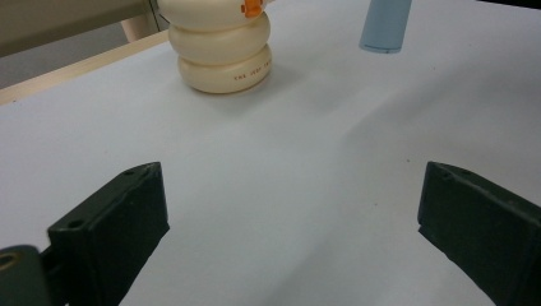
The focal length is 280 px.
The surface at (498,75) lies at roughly 29.3 centimeters from the camera.
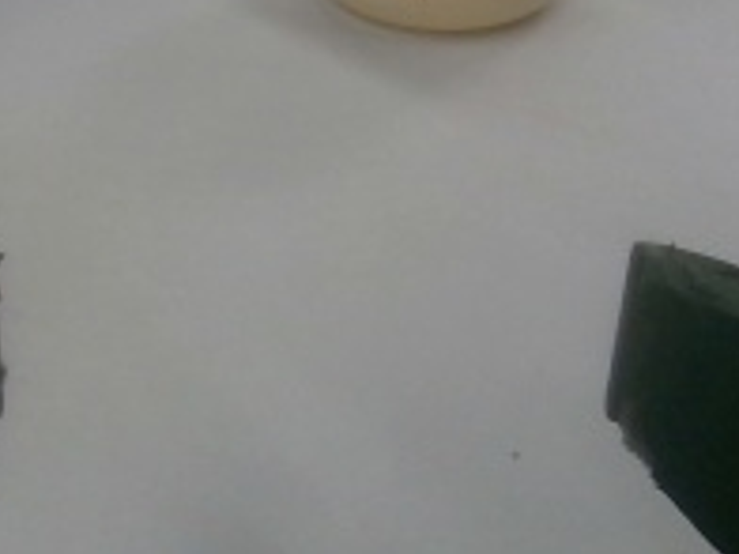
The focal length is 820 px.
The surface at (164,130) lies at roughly 26.0 centimeters from the camera.
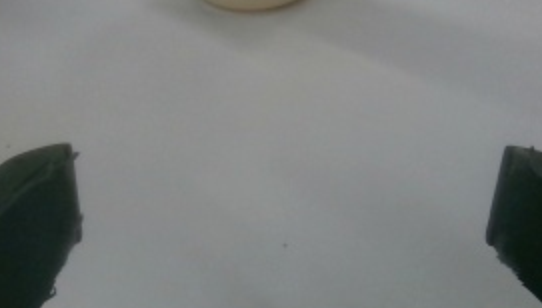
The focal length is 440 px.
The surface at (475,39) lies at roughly 28.1 centimeters from the camera.
